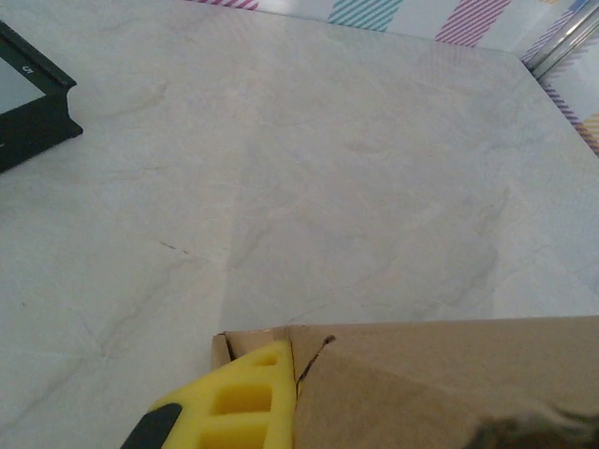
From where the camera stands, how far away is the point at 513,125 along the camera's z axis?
0.466 meters

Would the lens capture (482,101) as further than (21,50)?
Yes

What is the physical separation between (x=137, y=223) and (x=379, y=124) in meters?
0.247

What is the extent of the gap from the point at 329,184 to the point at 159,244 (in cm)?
14.1

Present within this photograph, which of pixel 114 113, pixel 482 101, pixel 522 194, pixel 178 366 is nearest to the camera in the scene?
pixel 178 366

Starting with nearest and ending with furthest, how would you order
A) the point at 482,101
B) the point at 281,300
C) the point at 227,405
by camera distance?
the point at 227,405
the point at 281,300
the point at 482,101

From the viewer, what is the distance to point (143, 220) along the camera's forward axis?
22.4cm

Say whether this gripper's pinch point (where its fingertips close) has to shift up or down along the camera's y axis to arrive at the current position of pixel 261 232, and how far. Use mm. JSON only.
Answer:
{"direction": "up", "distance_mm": 31}

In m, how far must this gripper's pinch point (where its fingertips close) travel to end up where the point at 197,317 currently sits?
0.129

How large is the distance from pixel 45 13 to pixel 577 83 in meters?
0.728

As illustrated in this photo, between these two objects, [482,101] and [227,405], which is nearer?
[227,405]

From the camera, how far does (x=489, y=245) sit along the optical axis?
331mm

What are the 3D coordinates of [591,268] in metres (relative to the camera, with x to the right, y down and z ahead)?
(0.305, 0.044, 0.372)

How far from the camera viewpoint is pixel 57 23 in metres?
0.277

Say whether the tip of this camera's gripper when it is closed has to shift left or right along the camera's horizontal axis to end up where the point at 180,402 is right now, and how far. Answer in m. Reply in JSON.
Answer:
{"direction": "left", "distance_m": 0.021}

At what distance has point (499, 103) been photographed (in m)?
0.484

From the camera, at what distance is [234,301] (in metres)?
0.220

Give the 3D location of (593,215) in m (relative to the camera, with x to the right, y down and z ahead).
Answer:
(0.353, -0.012, 0.428)

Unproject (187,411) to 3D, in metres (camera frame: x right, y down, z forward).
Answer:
(-0.018, 0.031, 0.061)

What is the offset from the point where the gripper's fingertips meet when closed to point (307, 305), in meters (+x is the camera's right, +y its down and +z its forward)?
(0.008, 0.016, 0.143)

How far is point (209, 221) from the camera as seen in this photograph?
0.790 ft

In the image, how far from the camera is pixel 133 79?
0.909ft

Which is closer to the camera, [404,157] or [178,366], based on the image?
[178,366]

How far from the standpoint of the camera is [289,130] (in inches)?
12.23

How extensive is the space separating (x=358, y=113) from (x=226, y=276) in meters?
0.220

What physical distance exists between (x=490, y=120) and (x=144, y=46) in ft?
1.301

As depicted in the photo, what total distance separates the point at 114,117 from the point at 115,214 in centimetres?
7.9
